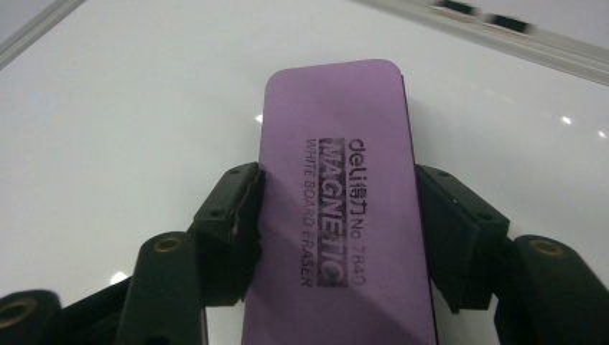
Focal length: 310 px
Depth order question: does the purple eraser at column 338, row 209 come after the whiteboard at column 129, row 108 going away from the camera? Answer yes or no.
No.
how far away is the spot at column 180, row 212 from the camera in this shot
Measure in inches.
About 5.3 inches.
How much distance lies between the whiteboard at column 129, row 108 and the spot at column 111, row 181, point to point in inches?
About 1.6 inches.
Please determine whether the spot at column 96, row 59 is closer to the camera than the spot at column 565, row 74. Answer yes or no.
No.
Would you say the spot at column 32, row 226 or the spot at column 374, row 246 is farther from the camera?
The spot at column 32, row 226.
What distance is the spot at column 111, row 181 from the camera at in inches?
About 5.8 inches.
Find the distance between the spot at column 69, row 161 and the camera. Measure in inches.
About 6.1 inches.
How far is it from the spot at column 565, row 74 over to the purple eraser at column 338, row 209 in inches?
About 5.0 inches.
